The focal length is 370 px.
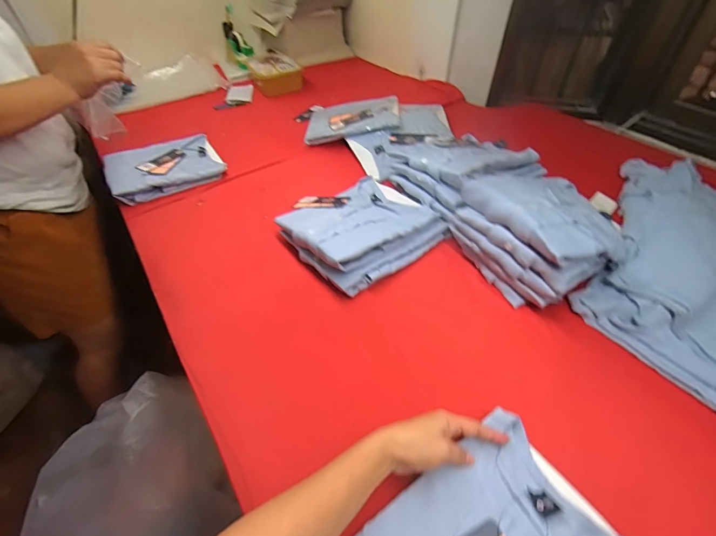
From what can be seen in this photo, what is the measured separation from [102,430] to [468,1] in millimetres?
1469

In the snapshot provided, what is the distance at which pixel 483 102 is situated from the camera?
1259 millimetres

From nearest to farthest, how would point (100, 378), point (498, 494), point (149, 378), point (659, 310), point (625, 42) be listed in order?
point (498, 494), point (659, 310), point (149, 378), point (100, 378), point (625, 42)

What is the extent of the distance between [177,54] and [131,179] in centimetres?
87.0

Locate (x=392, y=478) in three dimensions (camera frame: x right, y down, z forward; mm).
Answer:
(39, 240, 416)

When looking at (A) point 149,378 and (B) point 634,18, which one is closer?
(A) point 149,378

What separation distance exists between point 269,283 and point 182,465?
1.338 ft

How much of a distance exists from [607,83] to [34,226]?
1709 mm

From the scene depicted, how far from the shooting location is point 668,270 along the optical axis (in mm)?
568

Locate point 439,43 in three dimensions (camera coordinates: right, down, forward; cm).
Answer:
(26.8, -74.1, 120.3)

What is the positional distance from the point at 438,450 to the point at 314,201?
0.545m

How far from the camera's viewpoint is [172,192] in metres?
0.874

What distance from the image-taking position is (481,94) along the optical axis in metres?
1.253

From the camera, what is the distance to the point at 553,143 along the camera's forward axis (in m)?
0.986

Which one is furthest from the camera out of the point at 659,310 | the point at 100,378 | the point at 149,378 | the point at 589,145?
the point at 100,378

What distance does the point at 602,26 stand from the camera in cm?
152.9

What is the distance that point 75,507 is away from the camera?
74.8cm

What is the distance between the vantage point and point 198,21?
4.706ft

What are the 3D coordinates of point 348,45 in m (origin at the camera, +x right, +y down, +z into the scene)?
(-0.044, -0.980, 1.602)

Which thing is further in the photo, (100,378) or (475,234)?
(100,378)

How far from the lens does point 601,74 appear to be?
1282 millimetres

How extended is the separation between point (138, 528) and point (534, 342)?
2.665ft
